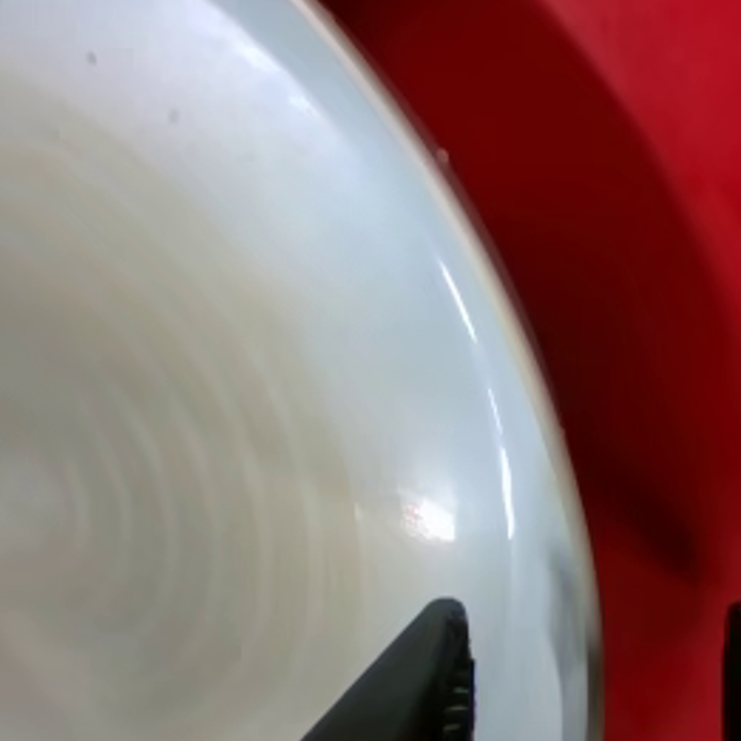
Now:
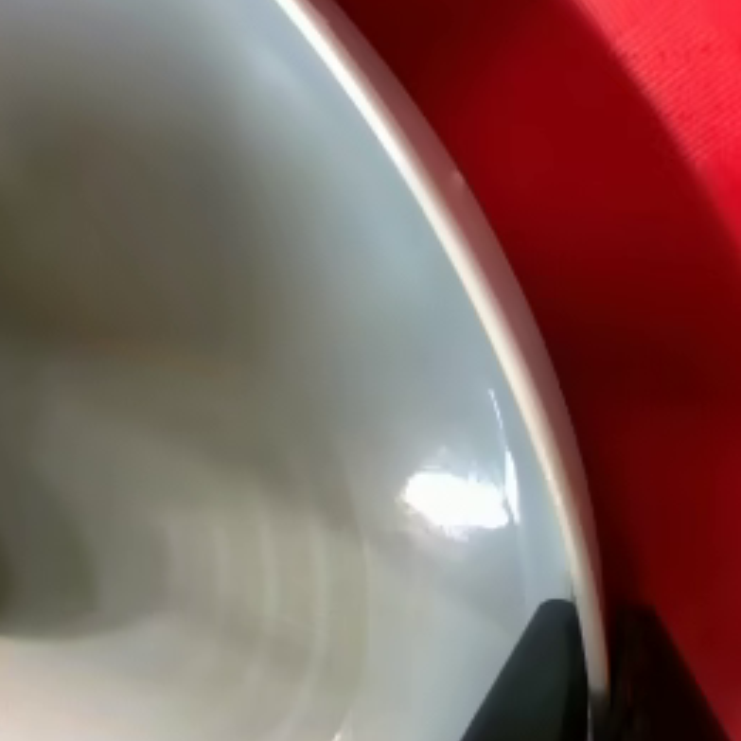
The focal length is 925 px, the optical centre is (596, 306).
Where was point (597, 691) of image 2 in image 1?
on the gripper
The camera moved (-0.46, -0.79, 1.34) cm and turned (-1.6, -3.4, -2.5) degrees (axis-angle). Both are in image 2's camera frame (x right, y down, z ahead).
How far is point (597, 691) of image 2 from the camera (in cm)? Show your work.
Match in image 1: it moves with the camera, so can't triangulate
Estimated depth: about 8.4 cm
